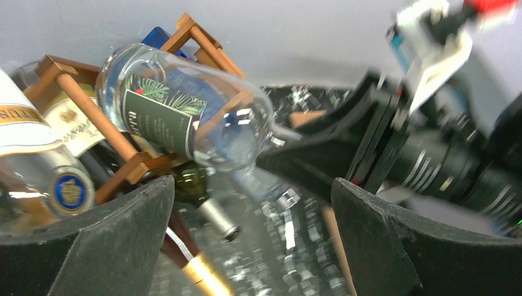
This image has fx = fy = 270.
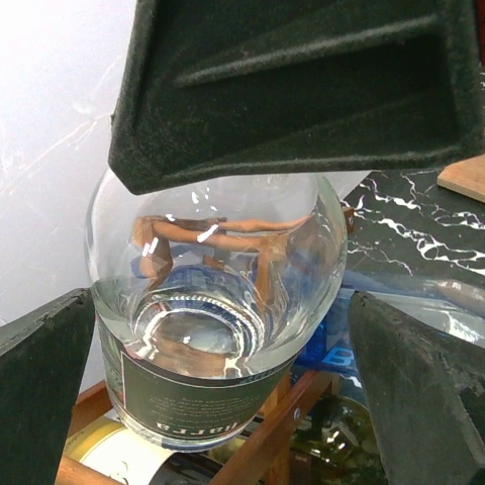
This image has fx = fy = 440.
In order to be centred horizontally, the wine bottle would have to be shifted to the right.
